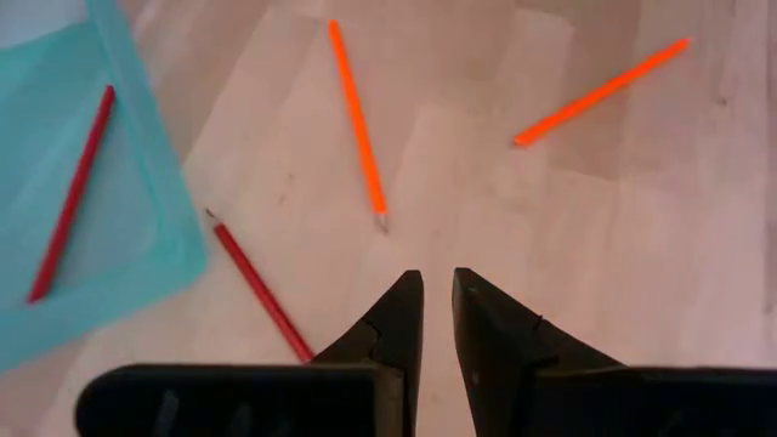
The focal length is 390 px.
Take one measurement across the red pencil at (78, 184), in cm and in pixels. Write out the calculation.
Physical size ≈ 14.9 cm
Endpoints: (35, 301), (113, 91)
Size in the image = √((113 - 35)² + (301 - 91)²) = 224 px
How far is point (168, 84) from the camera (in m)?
0.284
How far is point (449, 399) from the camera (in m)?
0.218
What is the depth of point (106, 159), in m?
0.263
